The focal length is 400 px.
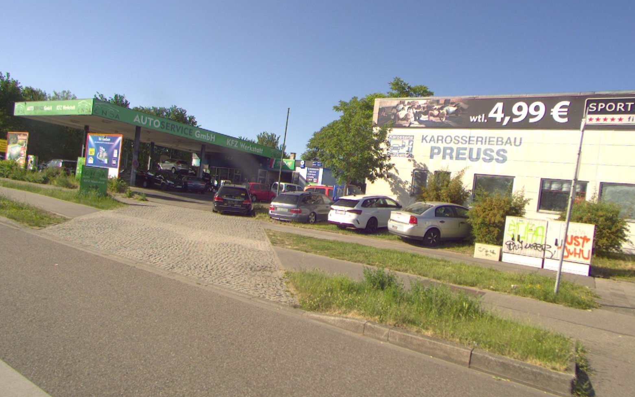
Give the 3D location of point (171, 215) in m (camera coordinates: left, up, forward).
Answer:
(6.16, -0.69, 17.20)

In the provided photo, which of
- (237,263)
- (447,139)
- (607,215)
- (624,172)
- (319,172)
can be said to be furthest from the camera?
(319,172)

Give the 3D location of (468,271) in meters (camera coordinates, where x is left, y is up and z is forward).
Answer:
(-3.76, -1.75, 9.82)

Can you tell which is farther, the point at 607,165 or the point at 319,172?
the point at 319,172

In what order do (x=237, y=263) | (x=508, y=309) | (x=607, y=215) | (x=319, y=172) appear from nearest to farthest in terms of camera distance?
(x=508, y=309) → (x=237, y=263) → (x=607, y=215) → (x=319, y=172)

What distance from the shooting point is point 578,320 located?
258 inches

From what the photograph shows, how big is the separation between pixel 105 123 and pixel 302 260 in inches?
1147

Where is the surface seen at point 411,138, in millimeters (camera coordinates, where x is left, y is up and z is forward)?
(-4614, 2817, 19684)

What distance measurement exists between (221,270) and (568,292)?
6.98 m

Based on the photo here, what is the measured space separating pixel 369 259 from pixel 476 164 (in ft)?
32.4

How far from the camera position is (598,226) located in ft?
42.0

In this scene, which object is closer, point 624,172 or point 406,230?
point 406,230

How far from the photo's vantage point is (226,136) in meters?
38.4

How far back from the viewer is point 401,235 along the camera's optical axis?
45.9 ft

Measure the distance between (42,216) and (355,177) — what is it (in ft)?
37.8

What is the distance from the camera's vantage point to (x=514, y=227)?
12.0 m

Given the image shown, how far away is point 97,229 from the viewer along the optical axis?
11961mm

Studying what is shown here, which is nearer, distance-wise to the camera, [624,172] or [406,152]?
[624,172]

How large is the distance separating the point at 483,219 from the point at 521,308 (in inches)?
272

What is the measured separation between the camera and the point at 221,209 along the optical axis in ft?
61.7

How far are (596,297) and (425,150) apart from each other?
38.7ft

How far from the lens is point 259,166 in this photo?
44.6 metres

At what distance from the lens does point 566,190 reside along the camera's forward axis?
1598 centimetres
